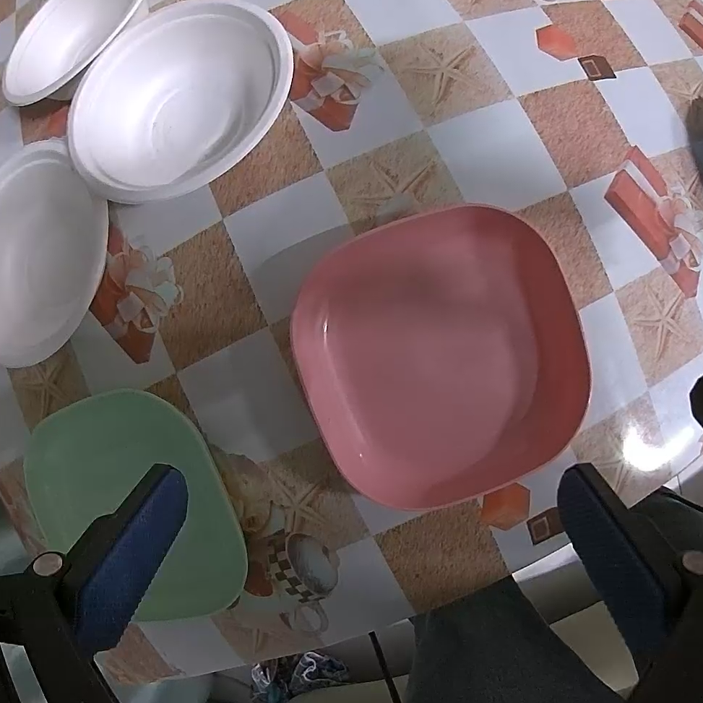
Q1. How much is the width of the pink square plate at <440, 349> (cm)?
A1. 15.2 cm

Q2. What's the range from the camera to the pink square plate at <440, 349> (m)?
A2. 0.242 m

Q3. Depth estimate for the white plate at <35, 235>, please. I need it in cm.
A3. 23.0 cm

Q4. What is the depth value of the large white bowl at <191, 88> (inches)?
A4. 9.4 in

